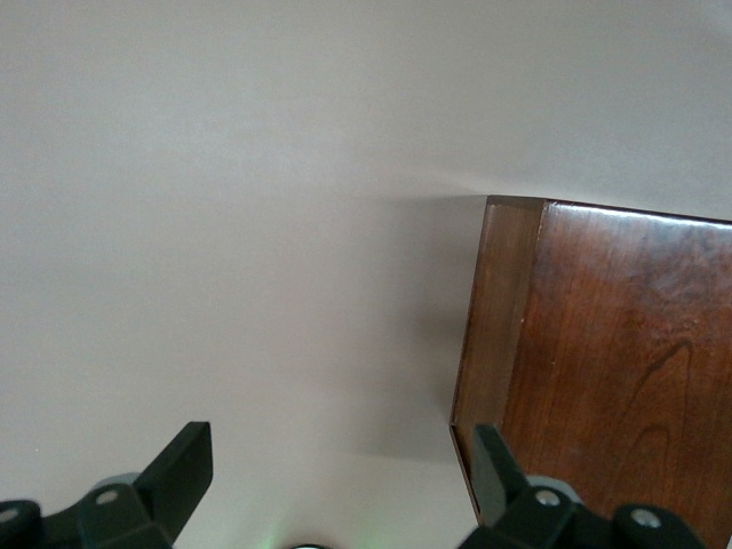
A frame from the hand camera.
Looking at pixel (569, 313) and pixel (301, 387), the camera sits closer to pixel (569, 313).
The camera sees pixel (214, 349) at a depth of 25.6 inches.
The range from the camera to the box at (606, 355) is 16.5 inches.
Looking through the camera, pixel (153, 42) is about 22.5 inches away.
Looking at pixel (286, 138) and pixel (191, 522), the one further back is pixel (191, 522).
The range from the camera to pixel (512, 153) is 23.2 inches.
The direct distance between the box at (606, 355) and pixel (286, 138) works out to 18.0 inches.
